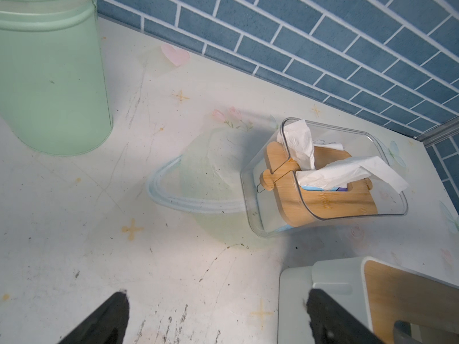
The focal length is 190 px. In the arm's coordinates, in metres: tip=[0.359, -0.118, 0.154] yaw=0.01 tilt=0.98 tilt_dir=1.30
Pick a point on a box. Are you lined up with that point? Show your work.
Box: at (295, 297)
Spot straight below the gripper: (168, 288)
Offset right in the image ≈ 0.144 m
Offset up in the image ≈ -0.010 m
Image right, in the arm's axes = (cos(yaw), sin(yaw)) = (cos(0.01), sin(0.01)) = (1.000, 0.010)
Image up, in the arm's axes = (-sin(yaw), cos(yaw)) = (-0.010, 1.000)
Move = offset right · image right + offset up · image up = 0.144 · (1.000, 0.010) + (-0.010) · (-0.010, 1.000) = (0.144, -0.009) m
Target = tip + move = (0.359, -0.118) + (0.144, -0.009) = (0.503, -0.127) m
Length of the move = √(0.144² + (-0.009)²) = 0.144 m
Lined up (within 0.02 m)? 0.144 ≥ 0.02, so no
